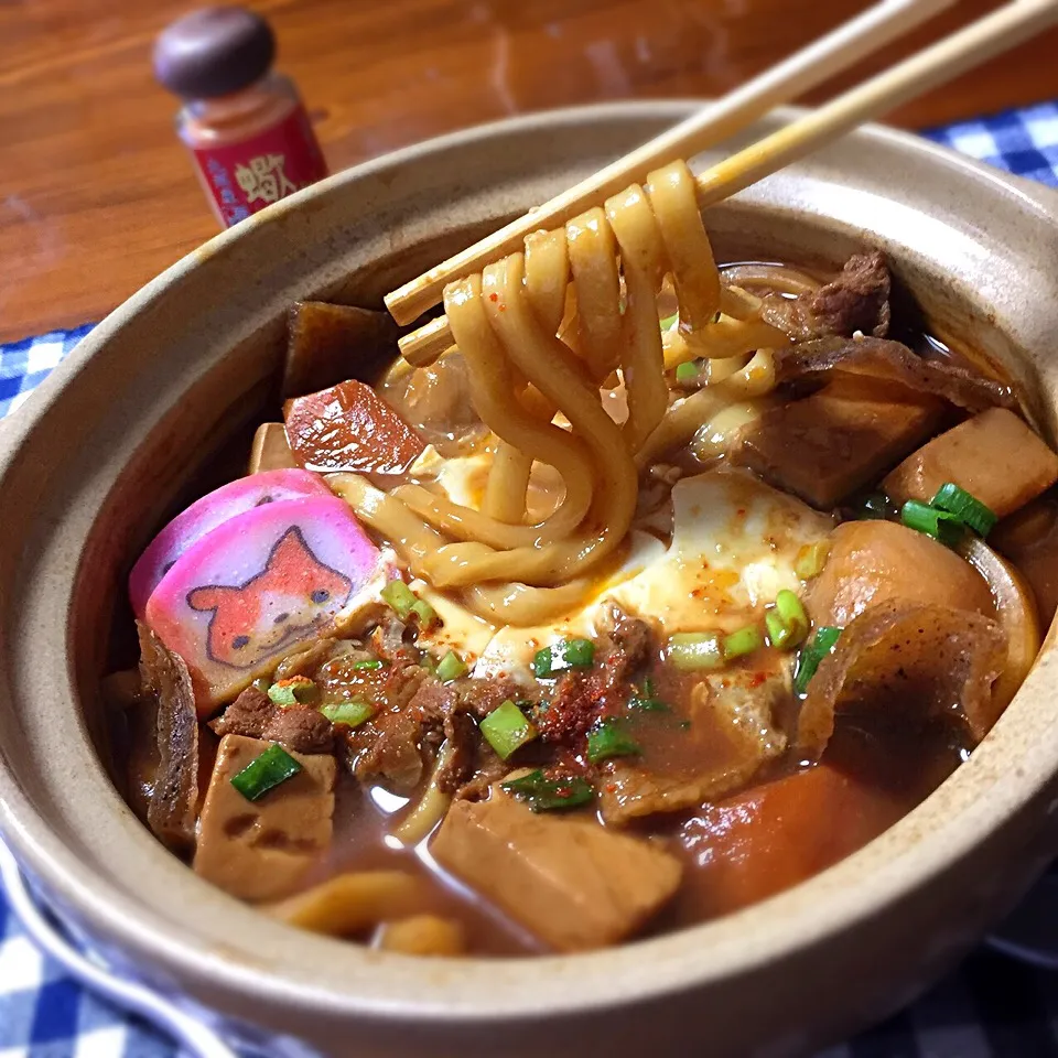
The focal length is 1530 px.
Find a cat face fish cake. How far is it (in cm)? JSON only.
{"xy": [263, 592], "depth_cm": 32.4}
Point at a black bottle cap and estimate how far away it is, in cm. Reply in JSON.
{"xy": [214, 52], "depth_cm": 38.5}
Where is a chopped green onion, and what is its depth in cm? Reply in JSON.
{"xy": [550, 791], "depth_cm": 29.0}
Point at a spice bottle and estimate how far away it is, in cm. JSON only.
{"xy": [236, 110], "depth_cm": 40.5}
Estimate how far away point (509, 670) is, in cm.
31.1
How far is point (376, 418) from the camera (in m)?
0.360
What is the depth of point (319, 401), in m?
0.359
